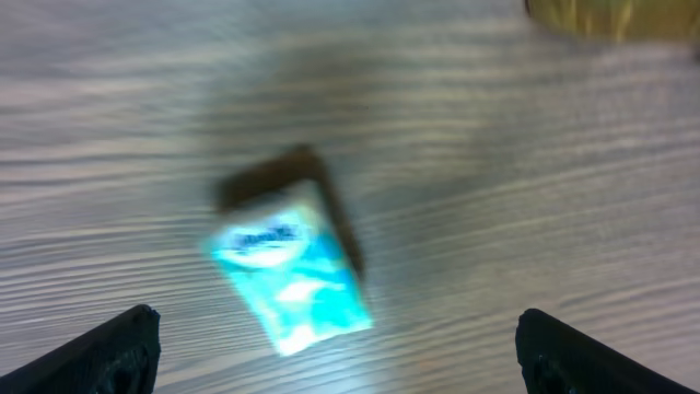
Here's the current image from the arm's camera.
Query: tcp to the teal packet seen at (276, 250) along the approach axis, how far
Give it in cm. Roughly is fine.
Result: Around 5 cm.
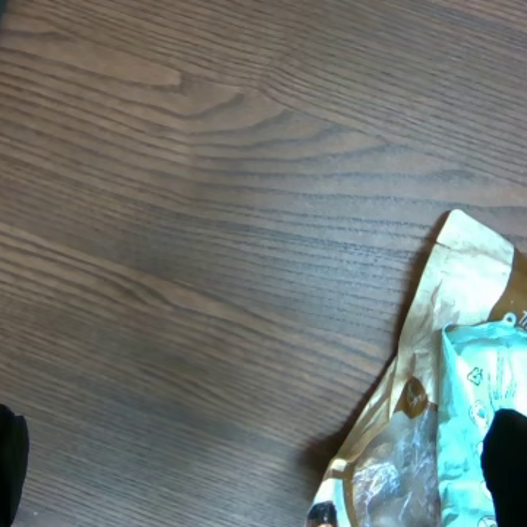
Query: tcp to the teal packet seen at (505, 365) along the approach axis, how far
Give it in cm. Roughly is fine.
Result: Around 12 cm.
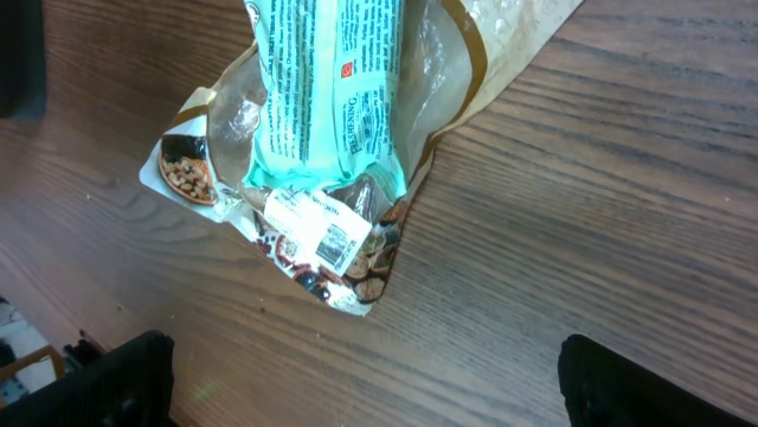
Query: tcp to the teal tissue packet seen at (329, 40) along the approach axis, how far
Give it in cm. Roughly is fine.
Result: Around 8 cm.
